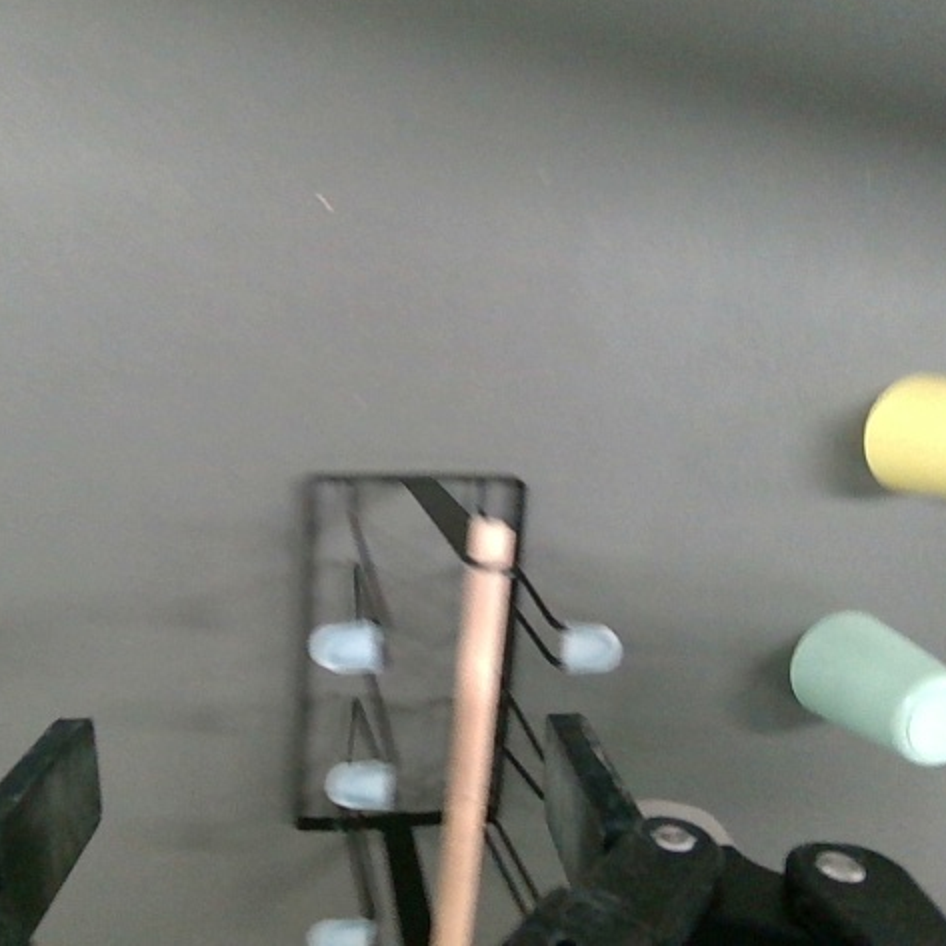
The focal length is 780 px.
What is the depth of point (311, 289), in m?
0.447
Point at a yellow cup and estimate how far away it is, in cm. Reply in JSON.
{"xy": [937, 427], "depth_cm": 45.2}
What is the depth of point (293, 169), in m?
0.435
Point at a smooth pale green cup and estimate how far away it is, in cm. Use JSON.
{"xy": [857, 675], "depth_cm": 47.0}
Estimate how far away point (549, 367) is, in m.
0.469
